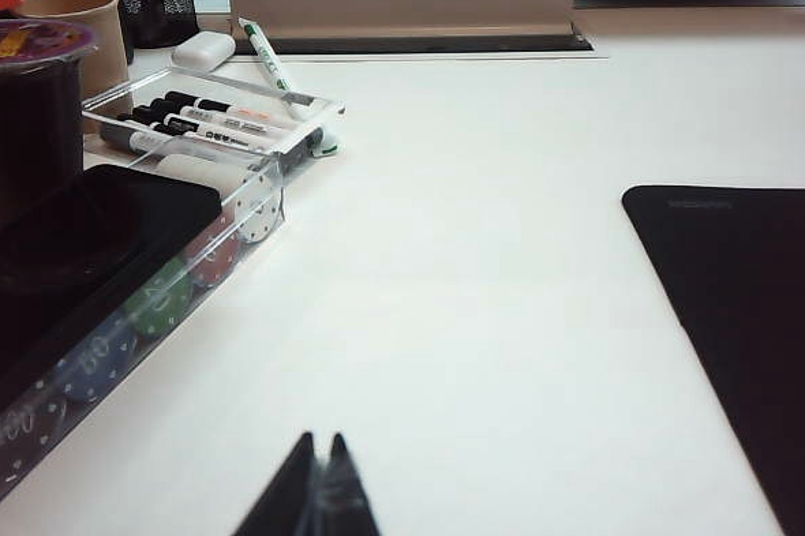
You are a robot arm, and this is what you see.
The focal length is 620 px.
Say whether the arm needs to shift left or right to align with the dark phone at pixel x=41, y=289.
left
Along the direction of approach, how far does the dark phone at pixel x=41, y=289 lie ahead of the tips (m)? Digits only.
0.130
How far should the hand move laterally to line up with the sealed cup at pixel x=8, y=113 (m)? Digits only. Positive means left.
0.161
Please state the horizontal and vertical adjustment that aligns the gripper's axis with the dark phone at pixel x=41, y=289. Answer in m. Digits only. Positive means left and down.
0.123, 0.065
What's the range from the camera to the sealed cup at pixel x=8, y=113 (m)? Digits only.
0.283
